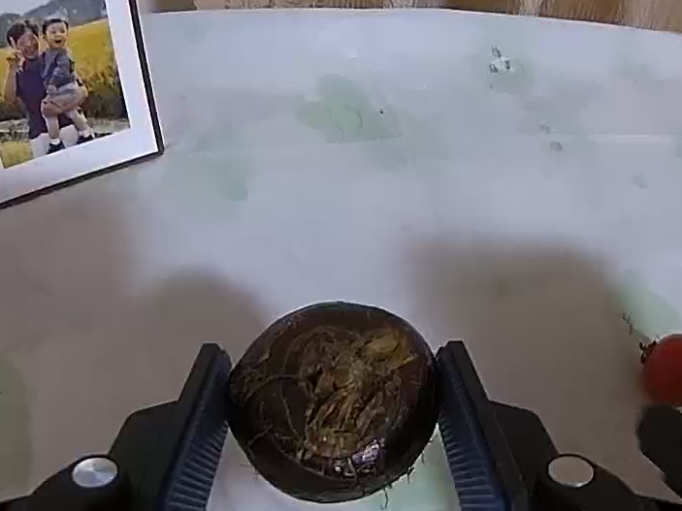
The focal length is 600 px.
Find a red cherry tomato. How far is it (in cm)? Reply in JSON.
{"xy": [675, 368], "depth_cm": 19.6}
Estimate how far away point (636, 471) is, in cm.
18.5
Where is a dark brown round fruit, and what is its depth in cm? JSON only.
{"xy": [336, 390], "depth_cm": 10.3}
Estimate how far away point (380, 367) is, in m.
0.11
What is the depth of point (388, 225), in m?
0.27
